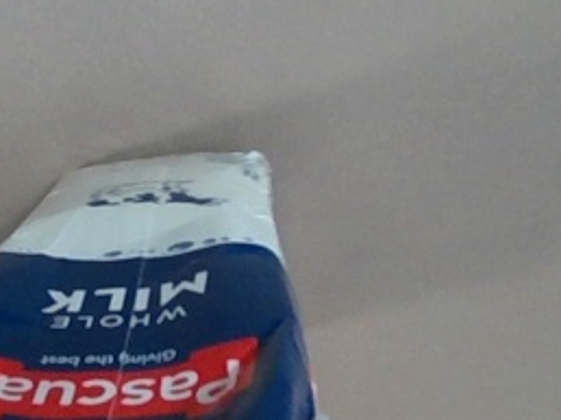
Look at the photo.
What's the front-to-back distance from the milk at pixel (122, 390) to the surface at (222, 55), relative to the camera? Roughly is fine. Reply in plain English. How much farther the surface at (222, 55) is than the milk at pixel (122, 390) from the camera: 0.16m.
